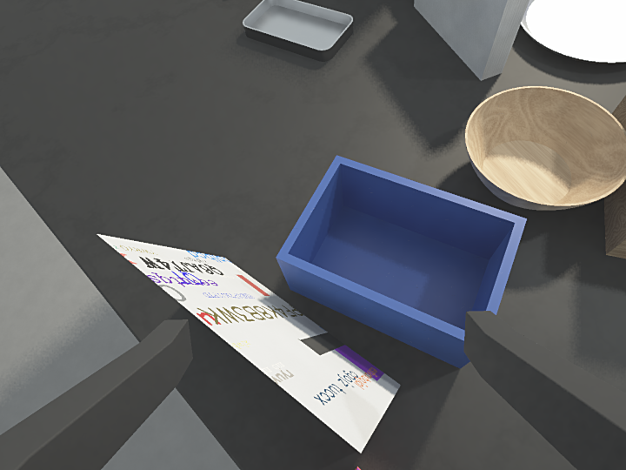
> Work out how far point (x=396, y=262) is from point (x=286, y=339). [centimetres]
11.2 centimeters
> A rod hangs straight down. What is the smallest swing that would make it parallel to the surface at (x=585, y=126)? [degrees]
28°
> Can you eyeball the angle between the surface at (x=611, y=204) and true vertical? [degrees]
0°
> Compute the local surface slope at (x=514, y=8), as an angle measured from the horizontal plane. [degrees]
90°
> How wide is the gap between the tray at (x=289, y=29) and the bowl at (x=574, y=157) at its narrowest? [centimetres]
16.4 centimeters
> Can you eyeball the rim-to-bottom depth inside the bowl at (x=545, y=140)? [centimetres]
3.6 centimeters
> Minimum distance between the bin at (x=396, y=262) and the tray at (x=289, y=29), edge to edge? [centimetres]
16.7 centimeters
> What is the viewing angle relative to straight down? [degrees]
29°
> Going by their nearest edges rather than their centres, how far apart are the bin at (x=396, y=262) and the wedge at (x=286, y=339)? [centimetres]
0.9 centimeters
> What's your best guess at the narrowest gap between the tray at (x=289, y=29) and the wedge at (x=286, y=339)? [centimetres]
22.7 centimeters
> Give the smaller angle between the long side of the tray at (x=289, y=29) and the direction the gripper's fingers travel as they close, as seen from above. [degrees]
33°
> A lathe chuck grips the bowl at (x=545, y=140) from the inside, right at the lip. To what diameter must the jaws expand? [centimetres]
10.4 centimeters
